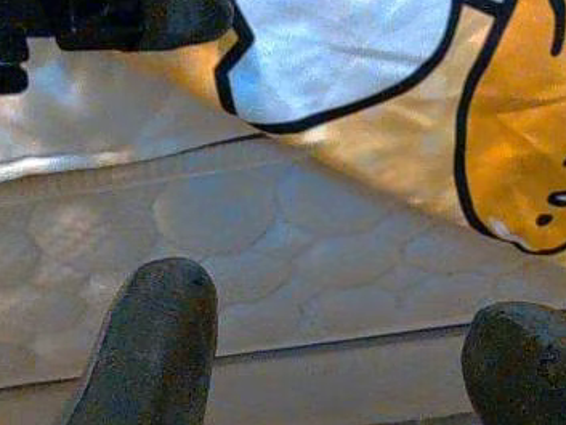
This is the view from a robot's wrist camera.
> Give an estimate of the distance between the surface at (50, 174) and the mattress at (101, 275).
8.3 cm
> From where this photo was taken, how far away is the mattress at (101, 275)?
38.6 cm
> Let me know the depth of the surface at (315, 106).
28.8 cm
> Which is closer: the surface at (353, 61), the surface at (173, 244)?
The surface at (353, 61)
